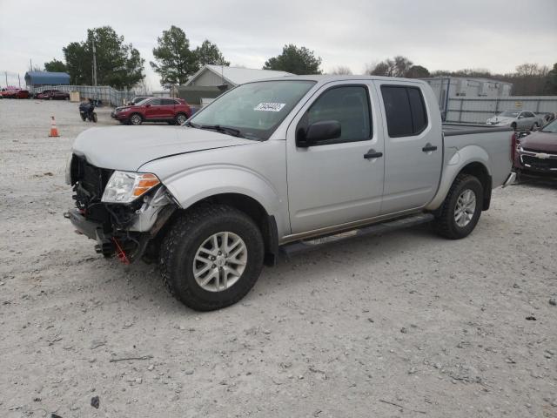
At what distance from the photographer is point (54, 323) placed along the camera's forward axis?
3328 millimetres

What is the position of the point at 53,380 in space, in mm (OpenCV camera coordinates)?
(-1355, 1030, 2697)

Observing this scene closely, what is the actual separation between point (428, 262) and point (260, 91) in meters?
2.51

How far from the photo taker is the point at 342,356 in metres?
3.02

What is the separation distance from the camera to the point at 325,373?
2836 mm

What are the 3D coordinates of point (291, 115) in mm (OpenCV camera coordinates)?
(115, -800, 3830)

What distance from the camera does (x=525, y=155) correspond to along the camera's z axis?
9.34 metres

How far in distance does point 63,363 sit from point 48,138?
1589 centimetres

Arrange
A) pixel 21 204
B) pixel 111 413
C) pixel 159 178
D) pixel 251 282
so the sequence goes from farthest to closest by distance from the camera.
pixel 21 204 > pixel 251 282 > pixel 159 178 > pixel 111 413

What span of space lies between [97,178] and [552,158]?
28.6 feet

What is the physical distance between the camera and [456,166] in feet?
17.0

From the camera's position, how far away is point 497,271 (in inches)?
180

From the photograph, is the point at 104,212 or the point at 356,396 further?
the point at 104,212

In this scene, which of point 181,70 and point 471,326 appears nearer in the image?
point 471,326

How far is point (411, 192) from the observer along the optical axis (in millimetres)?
4801

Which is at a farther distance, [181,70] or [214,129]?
[181,70]

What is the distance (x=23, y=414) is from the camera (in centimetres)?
241

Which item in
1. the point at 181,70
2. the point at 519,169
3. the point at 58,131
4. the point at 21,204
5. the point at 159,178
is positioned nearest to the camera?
the point at 159,178

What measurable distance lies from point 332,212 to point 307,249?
441 mm

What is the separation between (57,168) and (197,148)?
7274 mm

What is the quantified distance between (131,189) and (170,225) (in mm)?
454

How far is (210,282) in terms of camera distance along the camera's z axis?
11.6ft

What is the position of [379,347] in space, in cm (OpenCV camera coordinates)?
(71, 97, 313)
